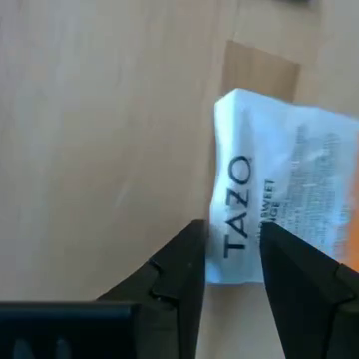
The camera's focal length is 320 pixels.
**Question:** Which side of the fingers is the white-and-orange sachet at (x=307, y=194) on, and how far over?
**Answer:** Right 0.025 m

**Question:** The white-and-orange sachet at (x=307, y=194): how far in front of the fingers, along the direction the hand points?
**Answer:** 0.011 m

